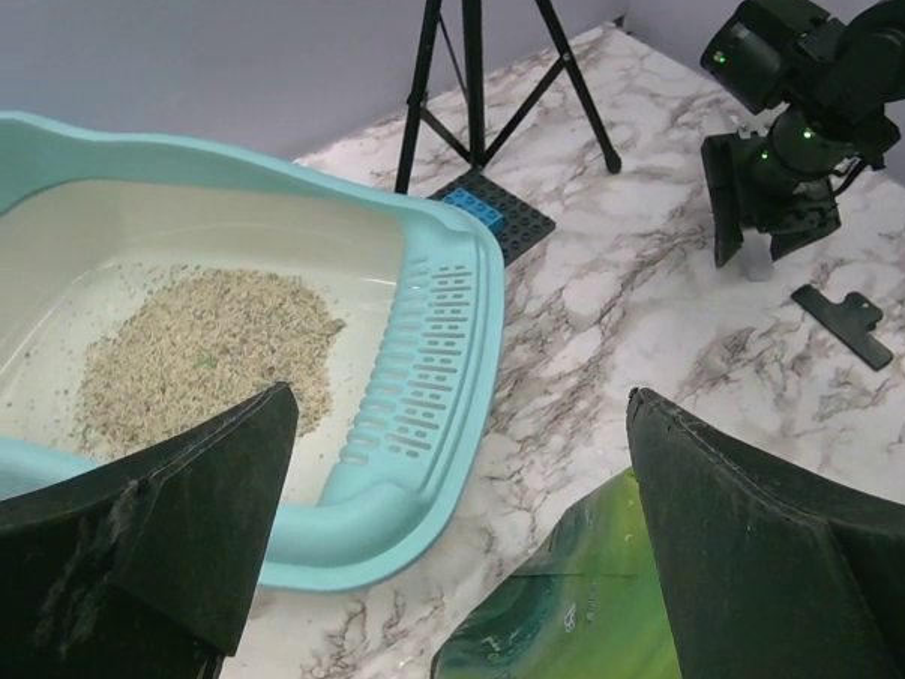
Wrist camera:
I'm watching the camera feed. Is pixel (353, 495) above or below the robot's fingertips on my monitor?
Below.

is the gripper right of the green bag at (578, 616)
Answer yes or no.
No.

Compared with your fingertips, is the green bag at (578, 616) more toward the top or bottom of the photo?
Bottom.

